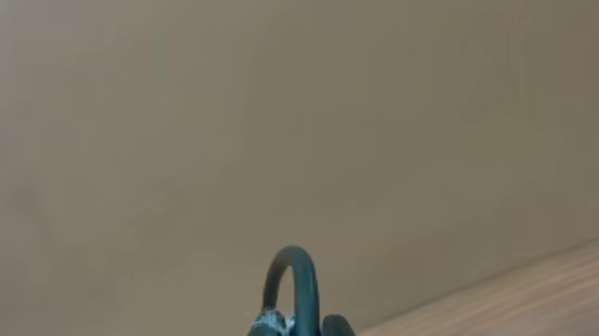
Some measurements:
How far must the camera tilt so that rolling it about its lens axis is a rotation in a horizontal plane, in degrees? 57 degrees
